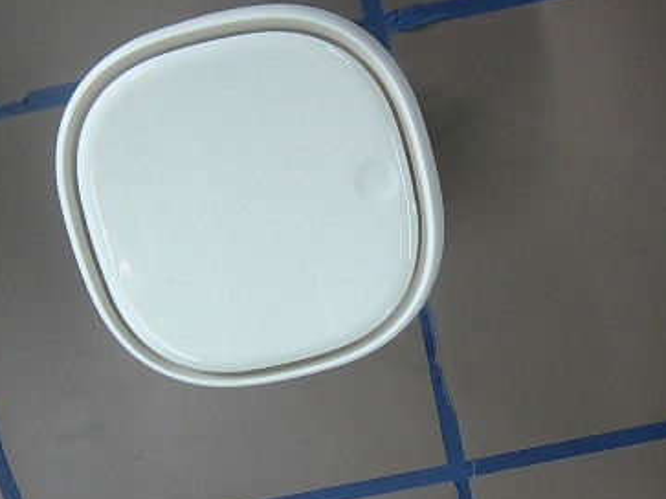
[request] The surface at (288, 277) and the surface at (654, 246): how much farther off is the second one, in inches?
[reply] 5.2 inches
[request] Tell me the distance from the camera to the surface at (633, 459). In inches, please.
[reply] 17.9 inches
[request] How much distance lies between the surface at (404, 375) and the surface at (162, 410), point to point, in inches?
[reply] 5.2 inches
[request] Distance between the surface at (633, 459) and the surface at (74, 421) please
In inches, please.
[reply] 12.0 inches
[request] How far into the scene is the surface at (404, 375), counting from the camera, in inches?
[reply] 17.6 inches
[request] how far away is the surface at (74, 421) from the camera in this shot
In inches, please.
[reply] 18.1 inches
